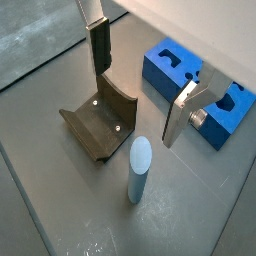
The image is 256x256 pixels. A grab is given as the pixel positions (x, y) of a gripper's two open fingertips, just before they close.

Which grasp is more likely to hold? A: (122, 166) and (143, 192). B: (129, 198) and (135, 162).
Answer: A

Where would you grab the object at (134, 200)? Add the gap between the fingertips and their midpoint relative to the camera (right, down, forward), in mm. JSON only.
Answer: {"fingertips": [[122, 166], [156, 168]], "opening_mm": 50, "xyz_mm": [20, 44, 229]}

